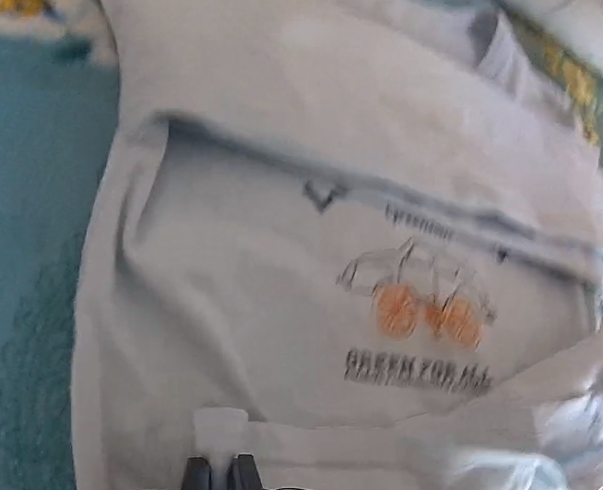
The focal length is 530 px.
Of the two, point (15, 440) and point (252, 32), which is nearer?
point (15, 440)

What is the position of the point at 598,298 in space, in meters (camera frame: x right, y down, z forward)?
(0.206, 0.027, 0.323)

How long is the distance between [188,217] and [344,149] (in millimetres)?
81

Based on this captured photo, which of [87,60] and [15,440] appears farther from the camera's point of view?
[87,60]

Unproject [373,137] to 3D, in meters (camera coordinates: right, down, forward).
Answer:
(0.036, -0.052, 0.253)

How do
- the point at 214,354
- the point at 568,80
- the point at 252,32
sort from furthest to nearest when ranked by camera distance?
the point at 568,80
the point at 252,32
the point at 214,354

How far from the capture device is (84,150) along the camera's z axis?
19.7 centimetres

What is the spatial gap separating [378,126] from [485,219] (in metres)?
0.079

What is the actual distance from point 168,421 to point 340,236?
10.9 cm

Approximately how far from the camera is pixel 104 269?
18.0 cm

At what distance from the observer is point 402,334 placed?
0.233m

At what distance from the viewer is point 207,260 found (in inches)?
7.89

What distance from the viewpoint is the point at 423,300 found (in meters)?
0.246

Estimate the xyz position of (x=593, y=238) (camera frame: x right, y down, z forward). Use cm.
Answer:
(20.0, -1.3, 32.4)

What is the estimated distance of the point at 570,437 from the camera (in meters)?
0.227

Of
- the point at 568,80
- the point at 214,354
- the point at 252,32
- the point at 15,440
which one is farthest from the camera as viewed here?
the point at 568,80

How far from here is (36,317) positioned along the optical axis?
17.0 cm

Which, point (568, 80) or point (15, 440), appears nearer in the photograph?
point (15, 440)

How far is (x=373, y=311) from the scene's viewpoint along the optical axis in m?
0.230

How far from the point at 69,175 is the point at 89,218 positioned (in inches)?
0.78

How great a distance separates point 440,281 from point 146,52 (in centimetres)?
17.1

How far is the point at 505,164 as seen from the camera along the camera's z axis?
0.304m

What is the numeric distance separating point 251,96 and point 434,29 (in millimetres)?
183
